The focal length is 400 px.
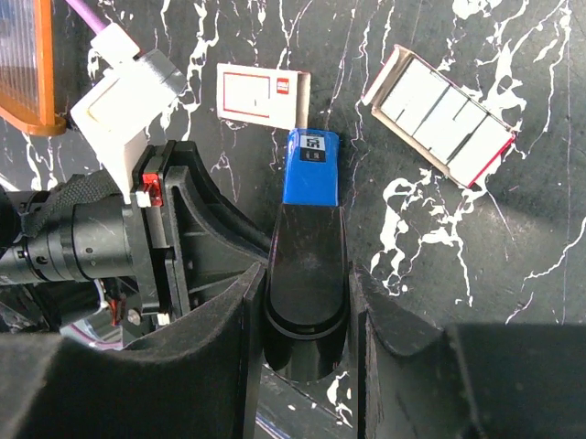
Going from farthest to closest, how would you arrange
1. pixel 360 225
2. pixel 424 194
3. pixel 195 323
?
pixel 360 225
pixel 424 194
pixel 195 323

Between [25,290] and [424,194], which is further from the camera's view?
[25,290]

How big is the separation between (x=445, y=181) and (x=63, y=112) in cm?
40.1

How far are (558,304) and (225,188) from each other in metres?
0.250

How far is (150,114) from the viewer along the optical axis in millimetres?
207

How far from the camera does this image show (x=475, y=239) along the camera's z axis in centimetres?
22.4

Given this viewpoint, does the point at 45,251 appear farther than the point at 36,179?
No

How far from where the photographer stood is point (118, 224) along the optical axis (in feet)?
0.783

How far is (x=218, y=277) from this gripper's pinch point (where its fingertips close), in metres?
0.126

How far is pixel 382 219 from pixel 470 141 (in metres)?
0.076

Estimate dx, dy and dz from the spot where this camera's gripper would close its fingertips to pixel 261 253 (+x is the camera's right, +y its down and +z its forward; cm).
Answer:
(-2.6, 0.4, 12.2)

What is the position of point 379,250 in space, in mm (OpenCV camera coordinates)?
(59, 21, 264)

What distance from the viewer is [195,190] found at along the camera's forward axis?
0.237 meters

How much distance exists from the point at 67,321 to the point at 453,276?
1.361 ft

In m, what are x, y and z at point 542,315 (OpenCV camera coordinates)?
(0.143, 0.055, 0.213)

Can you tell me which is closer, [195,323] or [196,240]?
[195,323]

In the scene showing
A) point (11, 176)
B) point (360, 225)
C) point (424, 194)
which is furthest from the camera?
point (11, 176)

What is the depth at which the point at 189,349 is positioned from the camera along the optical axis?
0.219 ft

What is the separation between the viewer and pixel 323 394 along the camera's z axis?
0.334 meters

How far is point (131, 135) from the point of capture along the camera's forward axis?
0.208 m

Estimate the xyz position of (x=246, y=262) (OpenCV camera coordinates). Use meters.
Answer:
(-0.030, 0.028, 0.265)

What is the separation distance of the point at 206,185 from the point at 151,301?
8.0 centimetres

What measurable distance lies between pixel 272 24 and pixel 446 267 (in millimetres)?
195

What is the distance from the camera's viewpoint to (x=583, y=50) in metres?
0.172

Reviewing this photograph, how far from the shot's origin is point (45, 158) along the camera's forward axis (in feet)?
1.637

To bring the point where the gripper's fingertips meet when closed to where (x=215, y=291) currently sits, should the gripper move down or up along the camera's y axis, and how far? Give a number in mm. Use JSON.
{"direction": "down", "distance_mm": 28}

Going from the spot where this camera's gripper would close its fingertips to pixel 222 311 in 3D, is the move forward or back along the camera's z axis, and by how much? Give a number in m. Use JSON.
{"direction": "back", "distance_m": 0.053}
